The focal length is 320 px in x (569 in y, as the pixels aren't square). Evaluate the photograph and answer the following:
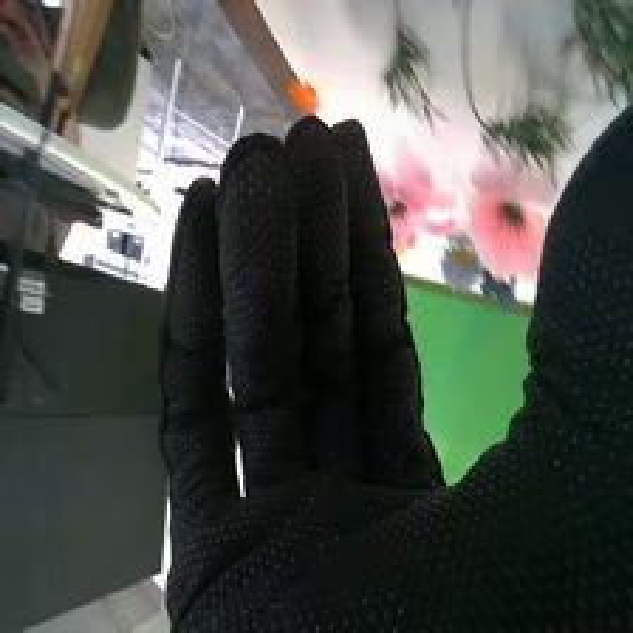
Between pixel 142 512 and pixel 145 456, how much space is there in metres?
0.07

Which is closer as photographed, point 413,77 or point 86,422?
point 413,77

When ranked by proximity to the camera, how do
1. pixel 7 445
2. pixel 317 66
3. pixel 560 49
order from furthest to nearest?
pixel 7 445 → pixel 317 66 → pixel 560 49

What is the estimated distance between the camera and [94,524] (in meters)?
0.58

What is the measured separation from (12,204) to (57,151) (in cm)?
9.4

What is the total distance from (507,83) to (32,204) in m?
0.62

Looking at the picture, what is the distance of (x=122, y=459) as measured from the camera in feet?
2.02

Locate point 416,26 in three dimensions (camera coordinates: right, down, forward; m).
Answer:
(0.039, -0.065, 0.127)

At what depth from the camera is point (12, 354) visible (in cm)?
47.8

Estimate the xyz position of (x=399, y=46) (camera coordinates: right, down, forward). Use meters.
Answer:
(0.035, -0.065, 0.137)

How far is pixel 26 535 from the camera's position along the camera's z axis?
504 mm

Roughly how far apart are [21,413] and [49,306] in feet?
0.33

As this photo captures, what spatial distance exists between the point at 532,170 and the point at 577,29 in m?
0.07

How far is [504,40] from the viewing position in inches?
4.70

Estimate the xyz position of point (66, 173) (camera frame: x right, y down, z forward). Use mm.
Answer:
(-391, -122, 488)

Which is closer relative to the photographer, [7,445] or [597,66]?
[597,66]

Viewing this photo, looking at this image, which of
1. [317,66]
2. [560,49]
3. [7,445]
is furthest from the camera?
[7,445]

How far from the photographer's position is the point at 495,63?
0.13 m

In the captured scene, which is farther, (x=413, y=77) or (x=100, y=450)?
(x=100, y=450)

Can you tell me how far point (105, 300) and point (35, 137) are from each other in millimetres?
198

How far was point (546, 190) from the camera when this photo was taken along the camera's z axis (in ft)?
0.58

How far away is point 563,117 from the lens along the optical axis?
0.442 feet

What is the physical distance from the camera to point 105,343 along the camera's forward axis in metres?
0.58
